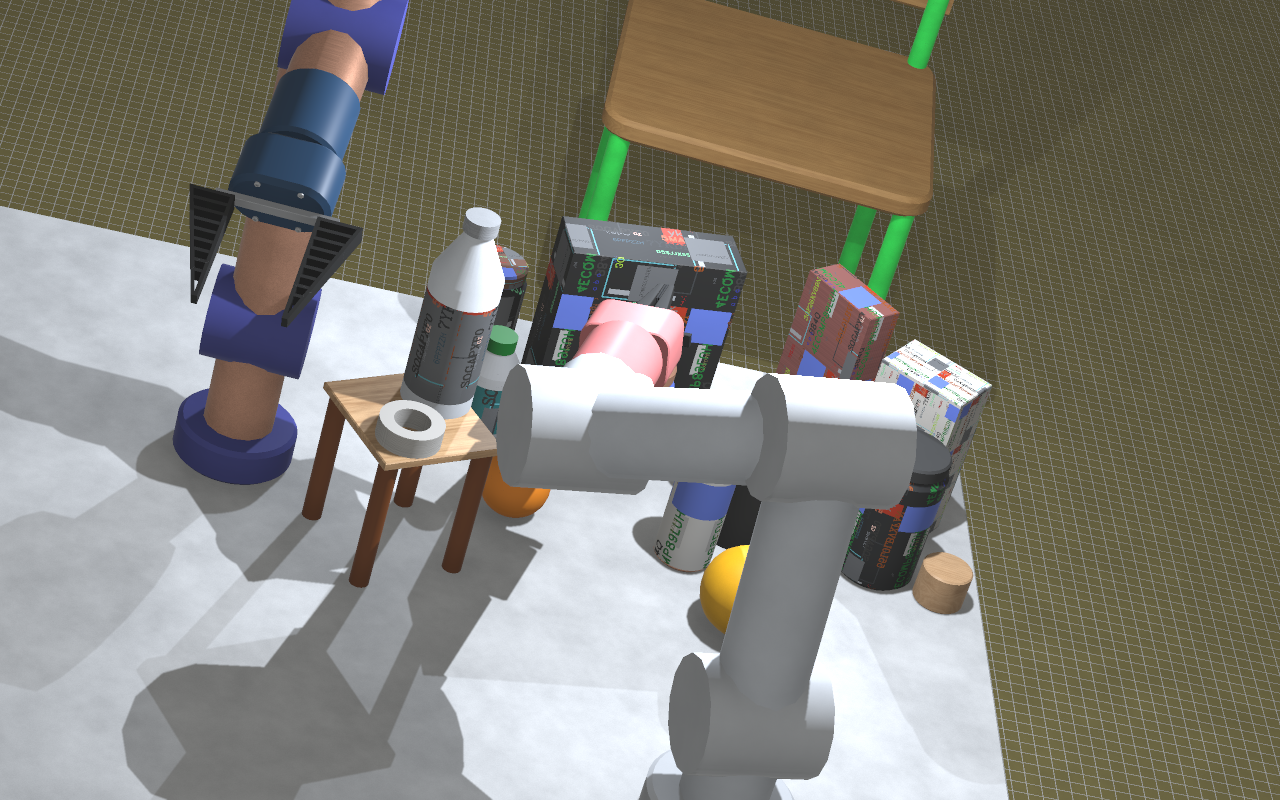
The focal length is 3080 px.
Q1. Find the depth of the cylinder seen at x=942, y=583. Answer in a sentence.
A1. Seen from the camera, the cylinder seen at x=942, y=583 lies at a depth of 2.78 m.

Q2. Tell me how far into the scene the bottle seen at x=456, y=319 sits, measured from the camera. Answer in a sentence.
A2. Relative to the camera, the bottle seen at x=456, y=319 sits at a depth of 2.55 m.

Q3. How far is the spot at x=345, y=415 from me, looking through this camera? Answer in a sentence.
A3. The range from the camera to the spot at x=345, y=415 is 2.59 m.

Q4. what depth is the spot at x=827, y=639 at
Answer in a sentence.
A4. The distance from the camera to the spot at x=827, y=639 is 2.72 m.

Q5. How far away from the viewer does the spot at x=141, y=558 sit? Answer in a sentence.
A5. The distance from the camera to the spot at x=141, y=558 is 2.57 m.

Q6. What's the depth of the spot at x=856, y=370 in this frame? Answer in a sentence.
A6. The spot at x=856, y=370 lies at roughly 2.87 m from the camera.

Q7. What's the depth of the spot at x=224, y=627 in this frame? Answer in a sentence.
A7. By my estimate, the spot at x=224, y=627 is 2.53 m from the camera.

